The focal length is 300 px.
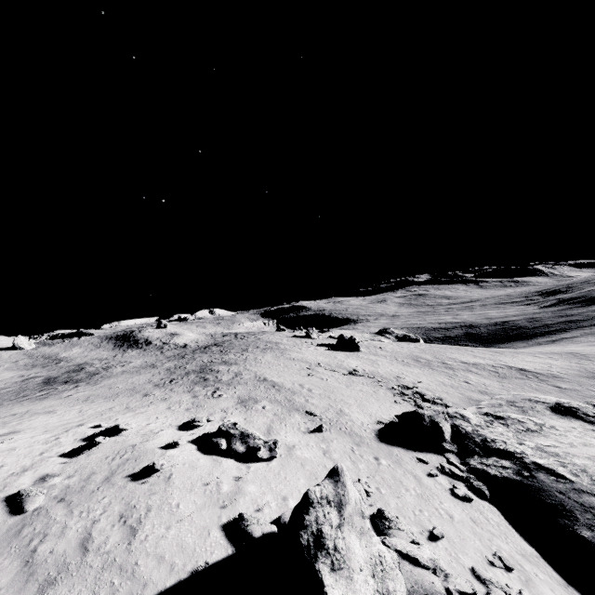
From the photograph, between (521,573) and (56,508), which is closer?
(56,508)

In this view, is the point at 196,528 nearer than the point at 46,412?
Yes

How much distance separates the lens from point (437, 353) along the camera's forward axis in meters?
54.8

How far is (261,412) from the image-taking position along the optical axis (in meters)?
20.1

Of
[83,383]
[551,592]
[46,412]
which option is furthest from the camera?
[83,383]

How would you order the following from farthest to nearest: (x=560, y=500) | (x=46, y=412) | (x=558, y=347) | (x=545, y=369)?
(x=558, y=347)
(x=545, y=369)
(x=46, y=412)
(x=560, y=500)

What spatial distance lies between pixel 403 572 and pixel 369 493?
4.07 m

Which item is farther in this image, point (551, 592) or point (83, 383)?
point (83, 383)

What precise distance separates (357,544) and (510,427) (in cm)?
2036

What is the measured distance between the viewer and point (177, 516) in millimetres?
9352

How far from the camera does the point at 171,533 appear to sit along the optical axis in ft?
28.7

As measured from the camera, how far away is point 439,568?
364 inches

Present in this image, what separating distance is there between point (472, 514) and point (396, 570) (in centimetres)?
697

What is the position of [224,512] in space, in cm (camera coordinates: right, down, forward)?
(-241, 711, 983)

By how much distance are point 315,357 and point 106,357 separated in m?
43.8

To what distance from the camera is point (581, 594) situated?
33.0 ft

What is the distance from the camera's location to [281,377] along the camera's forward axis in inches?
1204

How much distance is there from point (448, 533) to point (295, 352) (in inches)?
1355

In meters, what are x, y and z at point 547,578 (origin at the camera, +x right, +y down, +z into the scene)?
(8.72, 9.83, 10.40)

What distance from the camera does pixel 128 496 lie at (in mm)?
9828

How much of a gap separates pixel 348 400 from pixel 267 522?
17102 mm

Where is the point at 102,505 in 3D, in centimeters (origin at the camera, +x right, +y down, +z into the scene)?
(-614, 655, 938)

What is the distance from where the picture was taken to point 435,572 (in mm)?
9133
